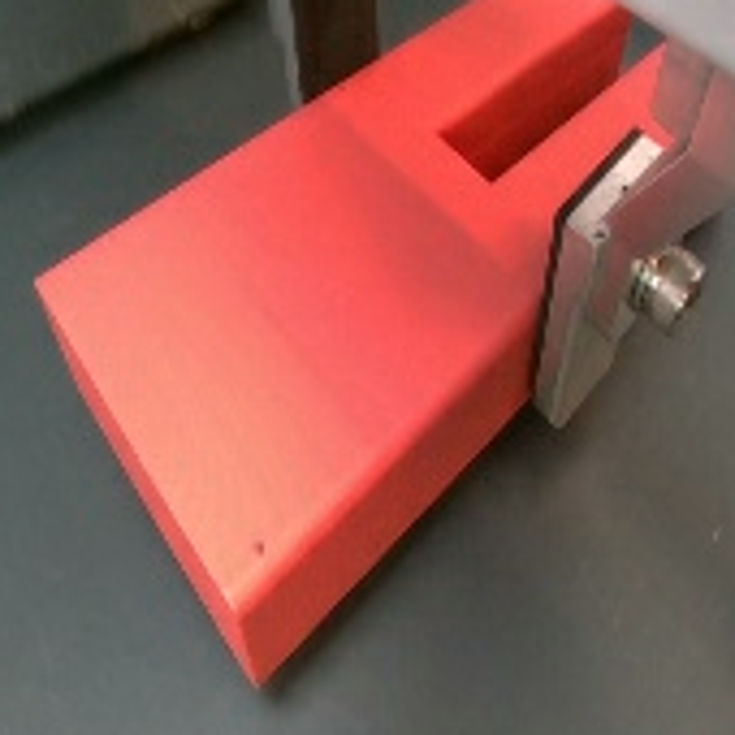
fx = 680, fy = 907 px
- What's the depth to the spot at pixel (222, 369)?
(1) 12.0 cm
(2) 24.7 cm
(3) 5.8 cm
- (1)
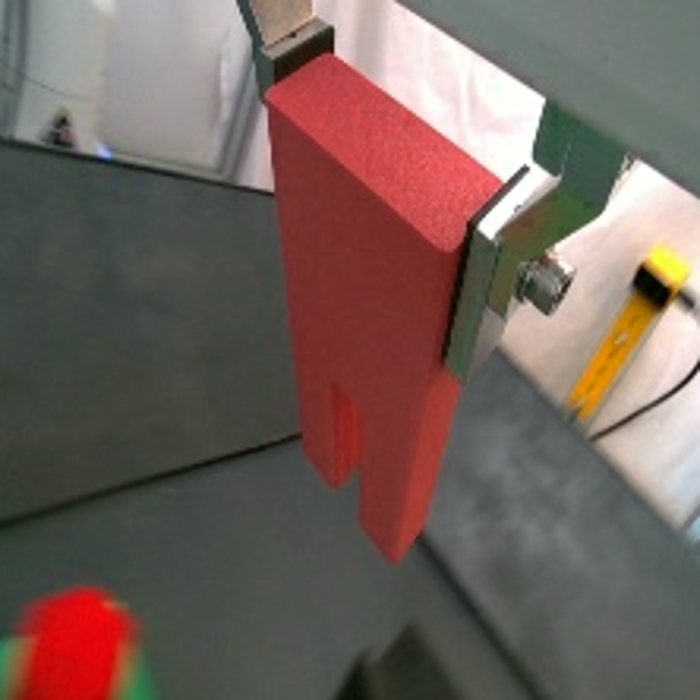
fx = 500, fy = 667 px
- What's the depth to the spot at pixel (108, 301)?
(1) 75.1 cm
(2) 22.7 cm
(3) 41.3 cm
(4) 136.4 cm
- (3)
